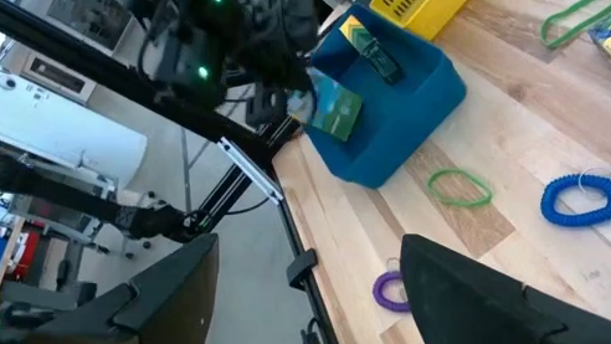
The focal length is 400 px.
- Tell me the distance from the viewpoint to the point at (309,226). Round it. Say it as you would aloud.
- Sixty centimetres
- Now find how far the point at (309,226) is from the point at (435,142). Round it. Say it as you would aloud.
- Twenty-two centimetres
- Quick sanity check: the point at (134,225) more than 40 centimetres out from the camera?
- Yep
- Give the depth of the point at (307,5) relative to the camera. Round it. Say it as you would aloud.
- Forty-four centimetres
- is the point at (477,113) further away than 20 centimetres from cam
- Yep
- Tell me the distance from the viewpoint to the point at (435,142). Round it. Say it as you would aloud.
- Forty-nine centimetres
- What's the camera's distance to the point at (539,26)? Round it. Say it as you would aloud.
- Forty-five centimetres
